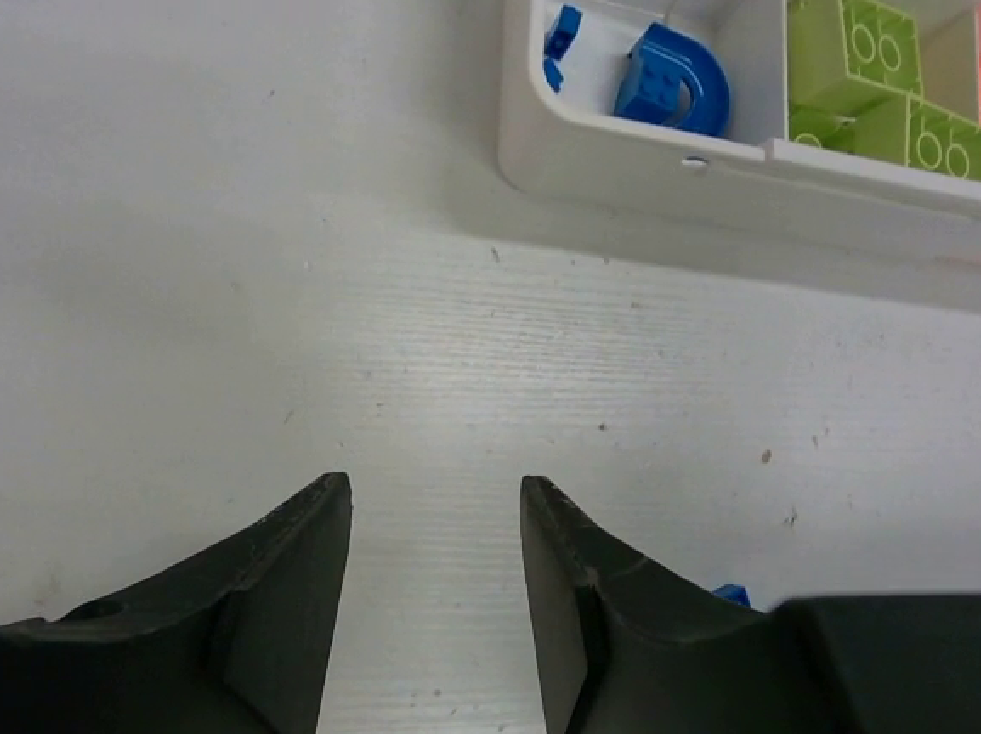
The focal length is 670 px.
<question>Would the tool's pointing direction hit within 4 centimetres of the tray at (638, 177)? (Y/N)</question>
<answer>N</answer>
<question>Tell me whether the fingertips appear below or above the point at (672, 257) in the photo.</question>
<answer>The fingertips appear below the point at (672, 257) in the photo.</answer>
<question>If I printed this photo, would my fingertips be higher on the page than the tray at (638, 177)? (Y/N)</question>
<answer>N.</answer>
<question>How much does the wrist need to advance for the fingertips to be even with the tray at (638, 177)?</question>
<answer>The gripper's remaining advance to be level with the tray at (638, 177) is 117 millimetres.</answer>
